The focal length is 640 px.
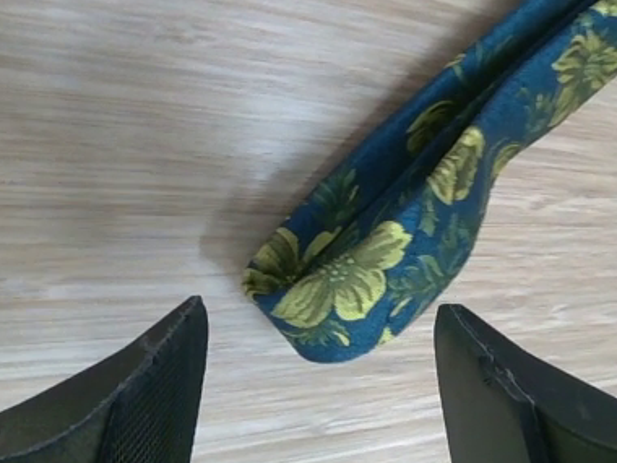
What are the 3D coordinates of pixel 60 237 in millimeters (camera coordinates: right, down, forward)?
(-63, 2, 164)

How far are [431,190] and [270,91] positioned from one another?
0.05 metres

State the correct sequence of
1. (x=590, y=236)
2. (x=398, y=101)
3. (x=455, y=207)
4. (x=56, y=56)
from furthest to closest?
(x=590, y=236)
(x=398, y=101)
(x=455, y=207)
(x=56, y=56)

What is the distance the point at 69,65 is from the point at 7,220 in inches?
1.58

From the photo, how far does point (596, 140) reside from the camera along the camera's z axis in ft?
0.79

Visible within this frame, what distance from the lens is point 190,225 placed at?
0.18m

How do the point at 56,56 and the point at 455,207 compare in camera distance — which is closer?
the point at 56,56

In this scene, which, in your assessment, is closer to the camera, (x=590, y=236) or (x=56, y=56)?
(x=56, y=56)

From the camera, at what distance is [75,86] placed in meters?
0.15

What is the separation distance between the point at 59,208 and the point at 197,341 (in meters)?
0.06

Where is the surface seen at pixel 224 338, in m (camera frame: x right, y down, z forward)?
(-0.025, 0.032, 0.194)

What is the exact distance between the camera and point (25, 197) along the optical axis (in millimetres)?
158

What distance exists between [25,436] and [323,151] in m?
0.13

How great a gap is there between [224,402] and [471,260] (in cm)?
10.1

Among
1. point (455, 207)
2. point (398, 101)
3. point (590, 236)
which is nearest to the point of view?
point (455, 207)

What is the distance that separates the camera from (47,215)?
161mm

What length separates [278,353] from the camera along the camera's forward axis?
0.20 metres

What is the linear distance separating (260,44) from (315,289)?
6.7 cm

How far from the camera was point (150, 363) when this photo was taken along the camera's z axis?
0.10 metres

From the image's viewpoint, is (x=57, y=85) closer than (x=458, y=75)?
Yes

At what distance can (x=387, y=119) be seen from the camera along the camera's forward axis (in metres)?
0.19

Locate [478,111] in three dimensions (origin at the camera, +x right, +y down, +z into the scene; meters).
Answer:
(0.052, -0.037, 0.193)

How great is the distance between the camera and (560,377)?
0.311ft
